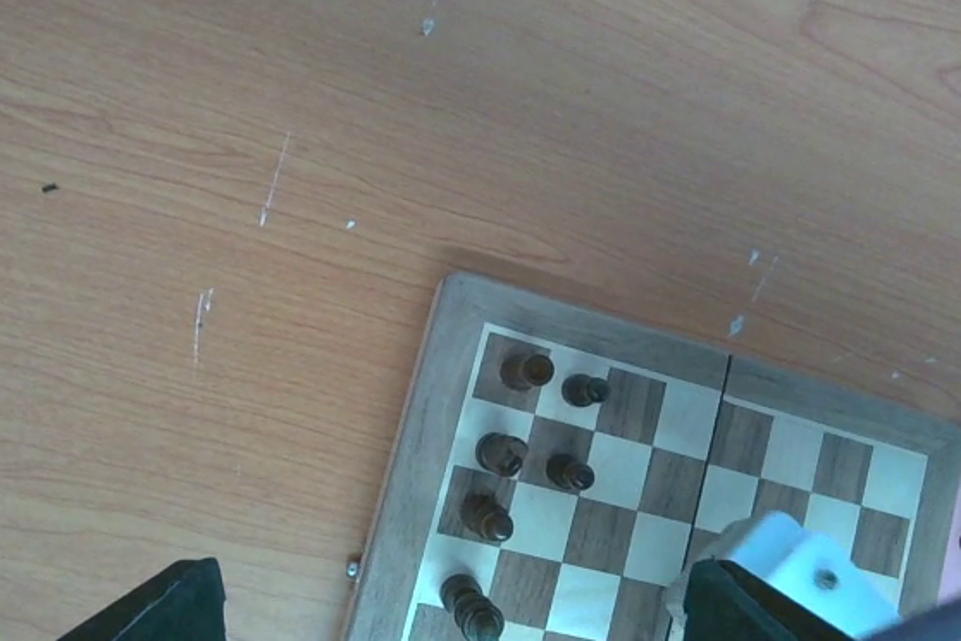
Prompt: For alignment with the board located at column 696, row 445, what lateral step should the arm take? Give it in millimeters.
Response: 114 to the right

Prompt: I'd like the distance from the camera to the board. Give it in millimeters.
Response: 319

